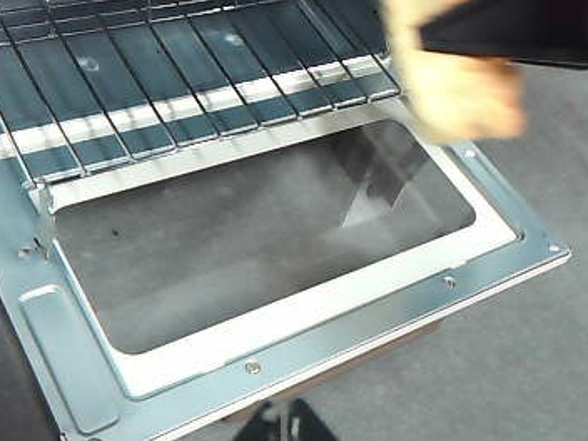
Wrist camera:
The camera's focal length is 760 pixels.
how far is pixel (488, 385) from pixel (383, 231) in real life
11.0 centimeters

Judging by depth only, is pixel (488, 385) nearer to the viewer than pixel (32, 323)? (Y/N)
N

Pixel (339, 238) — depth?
45.1 centimeters

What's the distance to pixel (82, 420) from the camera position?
29.9 centimeters

